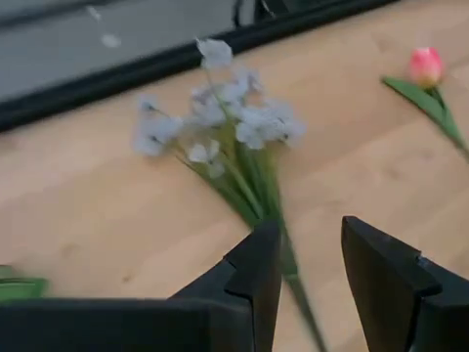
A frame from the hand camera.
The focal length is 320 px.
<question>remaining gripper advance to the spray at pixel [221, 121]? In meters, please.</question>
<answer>0.187</answer>
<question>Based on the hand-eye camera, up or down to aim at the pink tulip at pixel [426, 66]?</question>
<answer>up</answer>
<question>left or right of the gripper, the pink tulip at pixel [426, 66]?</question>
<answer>right</answer>
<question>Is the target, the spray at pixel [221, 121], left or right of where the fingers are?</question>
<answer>left</answer>
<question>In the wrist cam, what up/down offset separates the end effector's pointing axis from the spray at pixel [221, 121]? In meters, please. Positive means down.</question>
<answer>-0.007</answer>
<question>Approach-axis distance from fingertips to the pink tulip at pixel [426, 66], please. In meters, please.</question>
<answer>0.275</answer>
